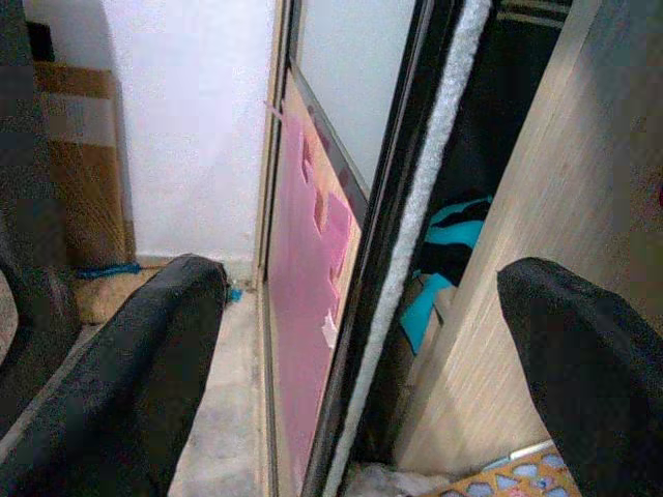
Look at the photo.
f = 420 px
what depth is the surface at (x=568, y=298) at Answer: Approx. 7.6 centimetres.
So how far away from us is the surface at (x=353, y=213) in this picture? Answer: Approx. 33.9 centimetres.
From where this photo was taken, how far away is the surface at (x=506, y=301)? Answer: Approx. 10.0 centimetres.
The surface at (x=347, y=468) — depth? Answer: Approx. 38.8 centimetres.
Which is further off, the surface at (x=400, y=476) or the surface at (x=421, y=158)? Answer: The surface at (x=400, y=476).
In this picture, how far from the camera is the surface at (x=595, y=303)? Answer: Approx. 7.3 centimetres.
